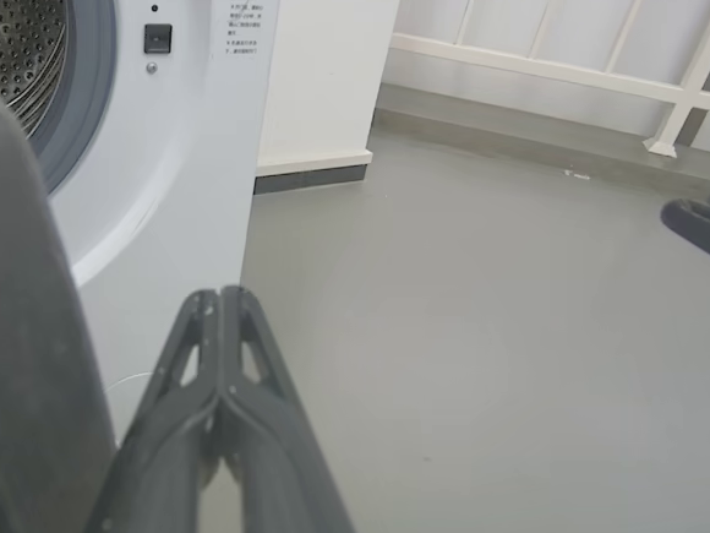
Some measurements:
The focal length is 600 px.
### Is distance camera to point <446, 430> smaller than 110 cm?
yes

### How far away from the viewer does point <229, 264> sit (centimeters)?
59.2 cm

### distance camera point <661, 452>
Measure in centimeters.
89.8 cm

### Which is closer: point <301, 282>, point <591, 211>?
point <301, 282>

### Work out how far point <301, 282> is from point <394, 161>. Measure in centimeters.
62.8 cm

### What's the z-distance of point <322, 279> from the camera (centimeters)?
107.2 cm

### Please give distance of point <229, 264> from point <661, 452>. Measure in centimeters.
66.6 cm

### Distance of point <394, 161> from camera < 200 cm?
yes

